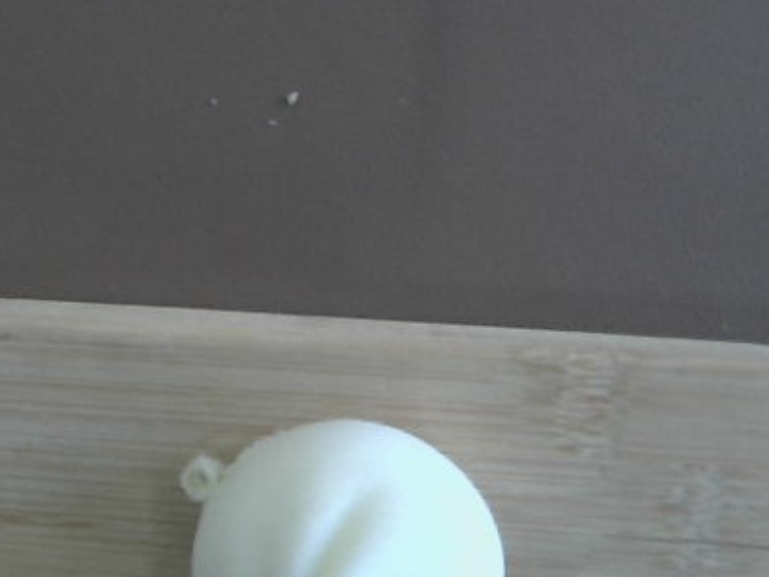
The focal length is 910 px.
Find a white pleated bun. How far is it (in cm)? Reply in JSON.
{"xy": [344, 554], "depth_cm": 13.8}
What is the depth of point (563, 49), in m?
0.174
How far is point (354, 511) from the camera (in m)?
0.142
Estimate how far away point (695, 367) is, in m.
0.161
